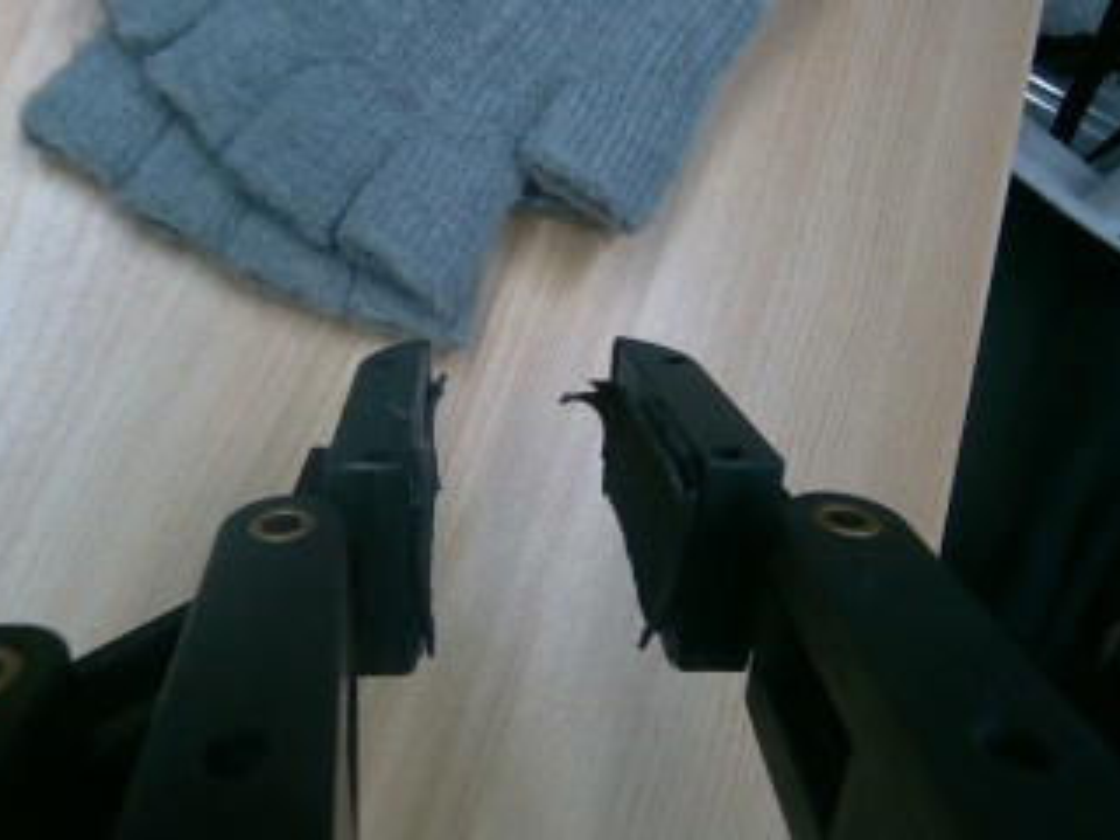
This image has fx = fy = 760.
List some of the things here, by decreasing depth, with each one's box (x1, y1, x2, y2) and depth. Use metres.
gray knitted glove: [21, 32, 476, 346], 0.142 m
gray knitted glove: [147, 0, 763, 312], 0.141 m

